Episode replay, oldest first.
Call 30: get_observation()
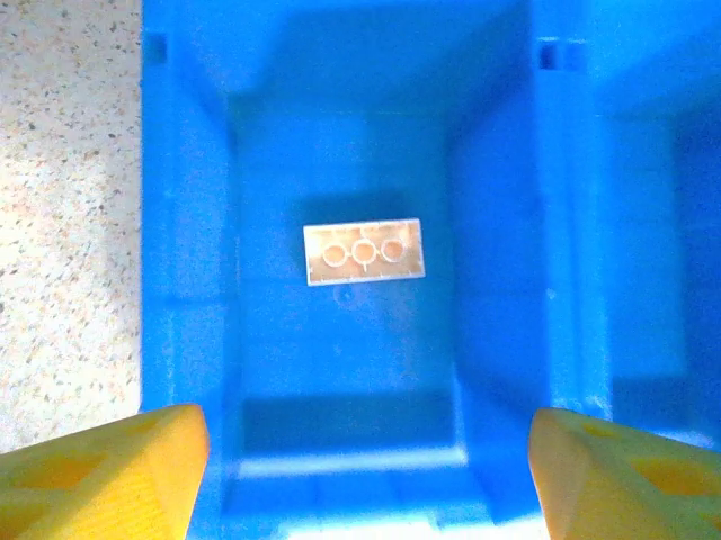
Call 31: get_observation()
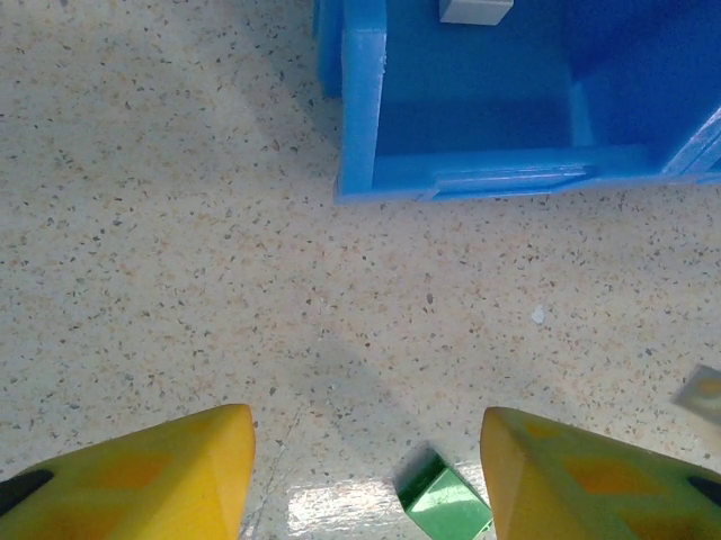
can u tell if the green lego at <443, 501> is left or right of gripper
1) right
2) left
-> 1
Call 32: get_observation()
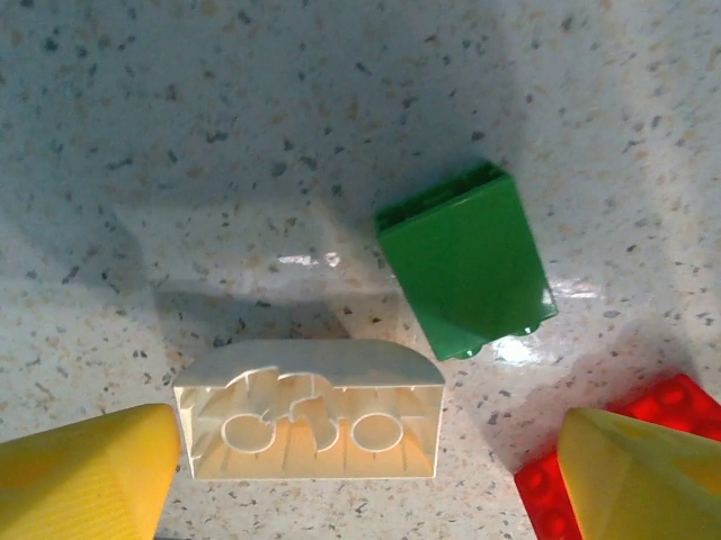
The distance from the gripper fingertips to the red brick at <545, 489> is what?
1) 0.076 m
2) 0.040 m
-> 1
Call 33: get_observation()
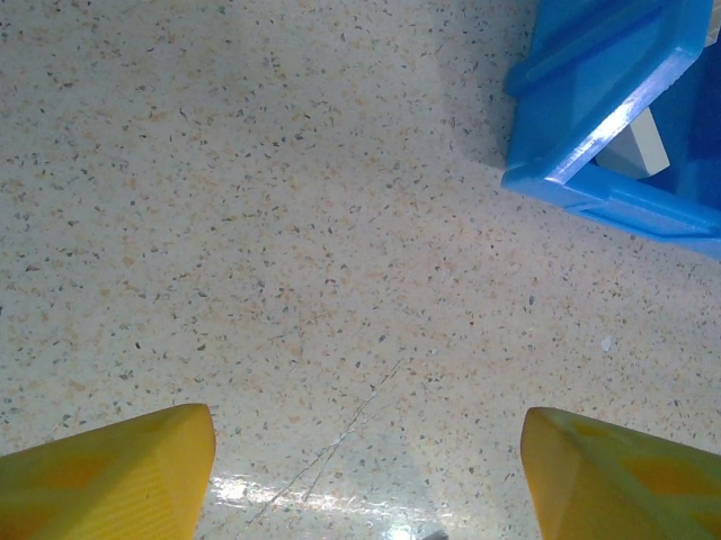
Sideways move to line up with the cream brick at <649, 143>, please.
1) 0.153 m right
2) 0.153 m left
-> 1
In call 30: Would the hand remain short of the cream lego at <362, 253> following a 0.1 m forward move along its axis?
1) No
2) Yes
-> 2
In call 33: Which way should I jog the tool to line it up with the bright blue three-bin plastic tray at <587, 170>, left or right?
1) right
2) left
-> 1
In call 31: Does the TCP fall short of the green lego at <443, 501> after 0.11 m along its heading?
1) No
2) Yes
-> 1
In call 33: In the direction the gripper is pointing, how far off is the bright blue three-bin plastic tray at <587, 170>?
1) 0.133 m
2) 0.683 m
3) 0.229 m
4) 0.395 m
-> 1
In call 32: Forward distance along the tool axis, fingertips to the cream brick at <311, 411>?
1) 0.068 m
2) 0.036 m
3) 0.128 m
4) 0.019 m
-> 4
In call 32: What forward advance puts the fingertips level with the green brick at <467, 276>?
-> 0.022 m
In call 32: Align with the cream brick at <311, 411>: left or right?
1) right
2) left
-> 2
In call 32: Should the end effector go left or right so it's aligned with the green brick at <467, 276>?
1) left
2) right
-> 2
